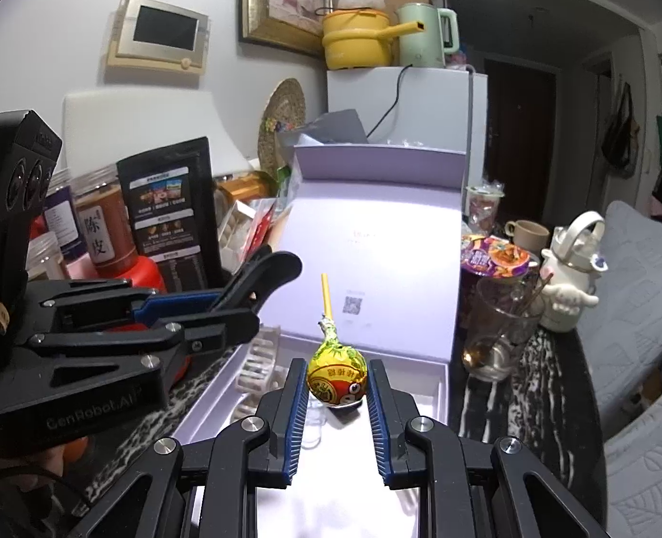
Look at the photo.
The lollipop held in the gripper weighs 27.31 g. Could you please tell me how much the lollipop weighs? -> The lollipop weighs 27.31 g.
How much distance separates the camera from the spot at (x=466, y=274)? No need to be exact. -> 14 inches
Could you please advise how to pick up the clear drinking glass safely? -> Grip gently and keep it upright.
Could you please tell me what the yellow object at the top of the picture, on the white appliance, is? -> It is a yellow cooking pot with a handle.
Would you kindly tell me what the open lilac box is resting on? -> The open lilac box is on a black table with white marbling.
